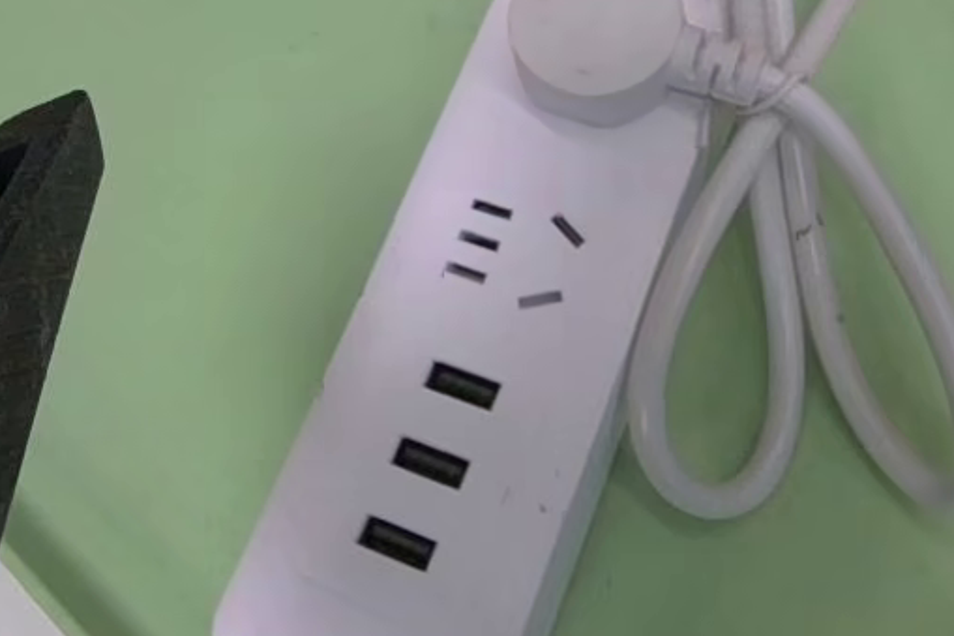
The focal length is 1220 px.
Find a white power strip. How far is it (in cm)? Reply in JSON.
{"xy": [390, 603], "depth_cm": 19.4}
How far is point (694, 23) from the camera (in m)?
0.228
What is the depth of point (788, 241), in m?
0.223
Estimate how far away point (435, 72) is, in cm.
27.1
